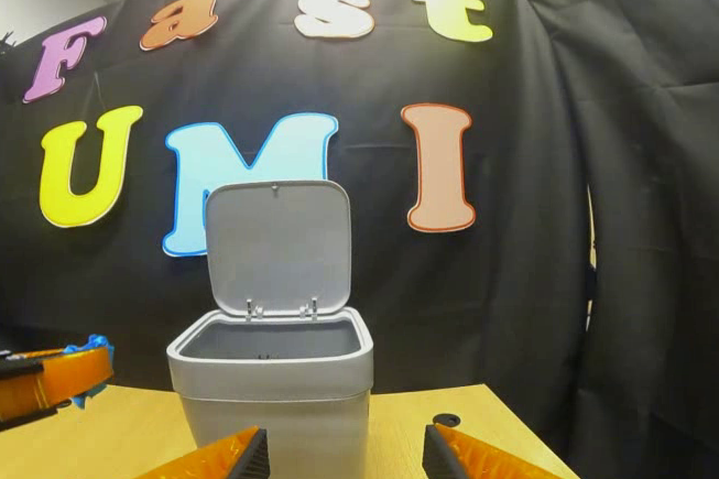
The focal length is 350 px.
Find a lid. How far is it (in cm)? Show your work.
Pixel: (275, 220)
Opposite edges: (207, 252), (350, 245)
Apparent size = sqrt((350 - 207)^2 + (252 - 245)^2) = 143 px
Real size: about 18.8 cm
Distance = focal length * real size / apparent size = 350 * 18.8 / 143 = 46.0 cm
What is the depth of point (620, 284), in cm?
55.4
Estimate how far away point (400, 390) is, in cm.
73.7
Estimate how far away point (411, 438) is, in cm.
52.3
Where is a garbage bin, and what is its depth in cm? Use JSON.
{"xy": [240, 350], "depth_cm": 46.6}
